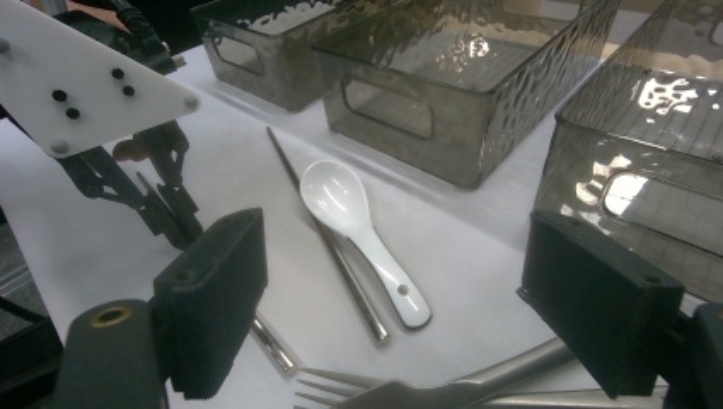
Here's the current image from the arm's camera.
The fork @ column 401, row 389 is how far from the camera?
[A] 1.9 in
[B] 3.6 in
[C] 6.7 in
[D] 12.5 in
C
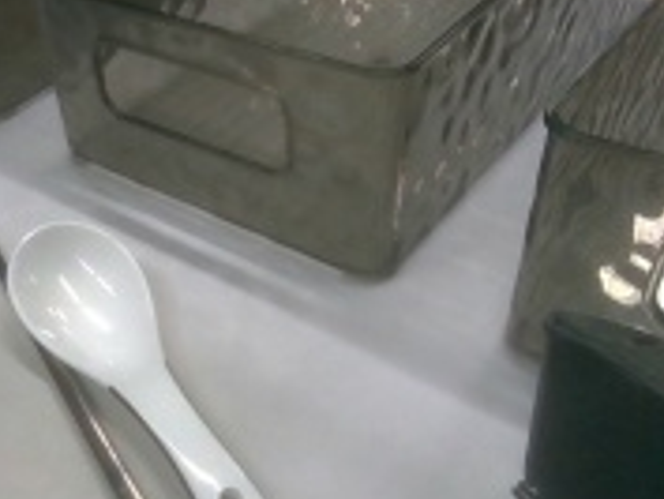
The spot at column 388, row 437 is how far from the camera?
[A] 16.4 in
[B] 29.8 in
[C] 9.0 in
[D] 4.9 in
C
